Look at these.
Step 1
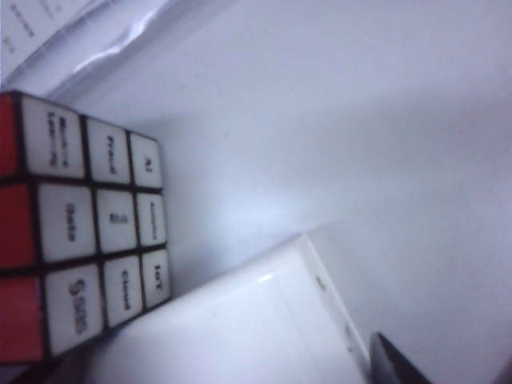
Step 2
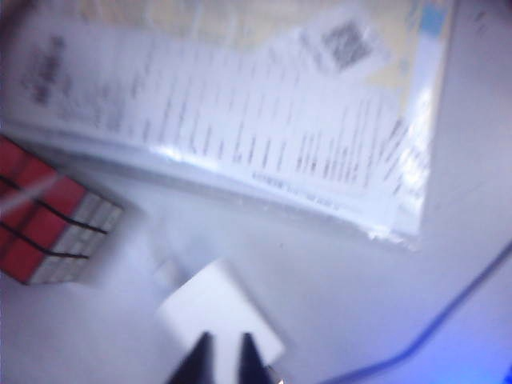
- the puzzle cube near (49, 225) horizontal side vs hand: left
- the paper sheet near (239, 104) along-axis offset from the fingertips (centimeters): 19
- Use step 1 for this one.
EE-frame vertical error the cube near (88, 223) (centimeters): up: 3
